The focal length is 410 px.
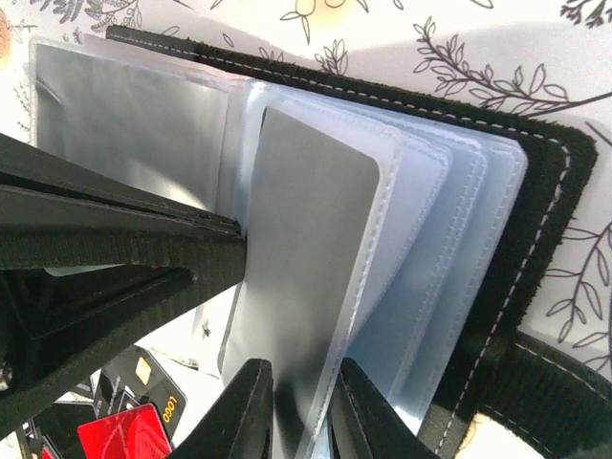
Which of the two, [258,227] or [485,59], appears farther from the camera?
[258,227]

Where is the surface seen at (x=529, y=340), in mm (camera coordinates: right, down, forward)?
(47, 23, 86)

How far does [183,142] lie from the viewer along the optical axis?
12.2cm

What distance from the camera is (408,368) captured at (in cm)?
10.0

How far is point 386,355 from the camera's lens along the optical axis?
0.333ft

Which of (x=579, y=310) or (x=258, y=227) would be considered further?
(x=258, y=227)

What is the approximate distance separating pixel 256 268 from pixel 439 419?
59 mm

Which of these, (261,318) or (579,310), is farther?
(261,318)

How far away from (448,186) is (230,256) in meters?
0.059

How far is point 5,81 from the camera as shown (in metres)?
0.212

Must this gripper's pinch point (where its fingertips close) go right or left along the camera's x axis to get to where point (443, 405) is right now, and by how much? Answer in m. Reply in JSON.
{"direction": "right", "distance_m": 0.032}

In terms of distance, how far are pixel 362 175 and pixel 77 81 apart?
0.335ft

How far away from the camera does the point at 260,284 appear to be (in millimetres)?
112

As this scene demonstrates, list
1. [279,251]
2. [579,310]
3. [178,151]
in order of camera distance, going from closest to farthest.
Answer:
[579,310], [279,251], [178,151]

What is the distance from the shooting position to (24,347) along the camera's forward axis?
0.103 m

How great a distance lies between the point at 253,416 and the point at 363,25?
0.087 metres

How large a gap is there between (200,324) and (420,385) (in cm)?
7.3

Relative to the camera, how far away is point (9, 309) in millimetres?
98

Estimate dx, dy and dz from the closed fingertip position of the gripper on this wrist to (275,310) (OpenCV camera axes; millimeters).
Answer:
(-8, -14, 10)

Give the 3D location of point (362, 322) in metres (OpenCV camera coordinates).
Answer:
(0.014, 0.023, 0.100)

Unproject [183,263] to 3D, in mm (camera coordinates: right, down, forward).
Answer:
(-32, 9, 105)

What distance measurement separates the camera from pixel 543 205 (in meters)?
0.079

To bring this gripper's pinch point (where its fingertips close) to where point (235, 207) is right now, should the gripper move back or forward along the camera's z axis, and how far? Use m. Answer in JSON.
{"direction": "forward", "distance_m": 0.025}

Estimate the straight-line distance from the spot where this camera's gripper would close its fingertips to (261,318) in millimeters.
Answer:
23

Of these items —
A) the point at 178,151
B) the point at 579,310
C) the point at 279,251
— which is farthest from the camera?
the point at 178,151

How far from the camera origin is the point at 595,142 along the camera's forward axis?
74 millimetres

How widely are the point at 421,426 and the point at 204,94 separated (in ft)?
0.344
